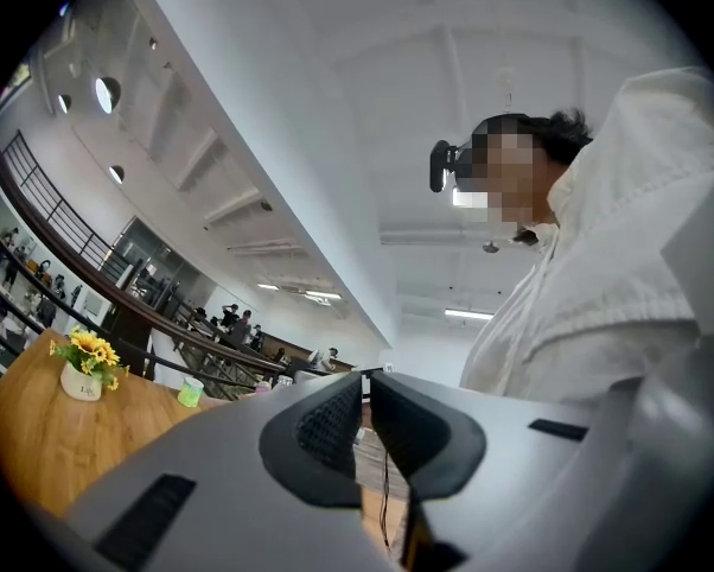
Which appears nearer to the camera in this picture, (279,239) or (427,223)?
(427,223)

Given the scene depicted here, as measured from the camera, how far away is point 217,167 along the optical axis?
301.2 cm

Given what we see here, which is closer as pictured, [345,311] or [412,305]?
[412,305]

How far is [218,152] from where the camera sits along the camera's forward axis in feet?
8.729

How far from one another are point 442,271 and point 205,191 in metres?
6.308

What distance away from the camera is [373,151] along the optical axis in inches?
81.57

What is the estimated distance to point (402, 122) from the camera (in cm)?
165.7

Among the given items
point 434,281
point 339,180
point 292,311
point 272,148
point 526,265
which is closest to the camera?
point 272,148

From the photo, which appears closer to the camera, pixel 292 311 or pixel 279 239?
pixel 279 239

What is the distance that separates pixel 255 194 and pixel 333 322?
13.968 ft

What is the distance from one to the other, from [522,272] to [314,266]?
4.751 meters

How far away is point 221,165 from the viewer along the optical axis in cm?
294.6

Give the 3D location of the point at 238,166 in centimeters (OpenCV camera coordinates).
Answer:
(-244.6, -244.9, 291.2)

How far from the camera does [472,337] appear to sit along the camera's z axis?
13.394 ft

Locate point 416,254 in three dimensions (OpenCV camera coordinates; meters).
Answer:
(1.147, -0.606, 3.298)

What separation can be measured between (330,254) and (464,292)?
321.3cm

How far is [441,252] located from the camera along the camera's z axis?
119.62 inches

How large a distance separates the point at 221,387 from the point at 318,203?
239.8 centimetres

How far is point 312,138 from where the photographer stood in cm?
144.7

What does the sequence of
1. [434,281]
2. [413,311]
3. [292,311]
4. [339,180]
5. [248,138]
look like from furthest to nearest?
[292,311], [413,311], [434,281], [339,180], [248,138]

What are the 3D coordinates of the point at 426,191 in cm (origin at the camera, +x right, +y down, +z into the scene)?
(99.5, -136.8, 230.6)

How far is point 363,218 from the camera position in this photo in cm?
254.4

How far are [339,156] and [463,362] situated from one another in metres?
4.940
